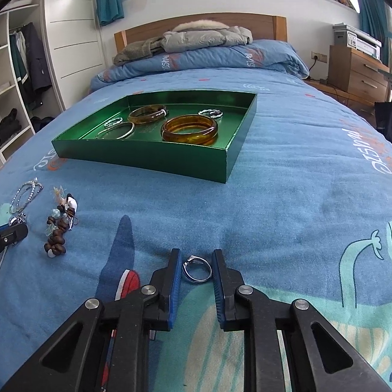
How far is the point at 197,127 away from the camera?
244 millimetres

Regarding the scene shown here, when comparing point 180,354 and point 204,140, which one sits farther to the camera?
point 204,140

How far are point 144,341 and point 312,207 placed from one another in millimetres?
151

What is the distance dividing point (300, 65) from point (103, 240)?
1405mm

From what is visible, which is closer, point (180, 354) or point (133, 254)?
point (180, 354)

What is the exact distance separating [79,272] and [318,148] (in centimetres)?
29.4

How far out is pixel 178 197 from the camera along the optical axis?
15.6 cm

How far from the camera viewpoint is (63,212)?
0.16m

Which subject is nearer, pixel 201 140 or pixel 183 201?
pixel 183 201

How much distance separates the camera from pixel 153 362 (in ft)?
0.24

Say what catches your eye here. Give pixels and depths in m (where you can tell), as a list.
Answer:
- green tray (144, 157): 0.182 m
- small silver ring (197, 269)

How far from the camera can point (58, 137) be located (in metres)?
0.25

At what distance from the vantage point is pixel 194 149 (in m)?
0.15

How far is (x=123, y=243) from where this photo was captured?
128 millimetres

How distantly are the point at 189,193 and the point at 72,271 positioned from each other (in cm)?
11.8

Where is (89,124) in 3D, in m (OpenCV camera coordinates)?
(-0.212, -0.145, 0.305)

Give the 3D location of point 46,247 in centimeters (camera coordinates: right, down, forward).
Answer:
(-13.4, 4.4, 12.2)

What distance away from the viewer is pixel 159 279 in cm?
8.7
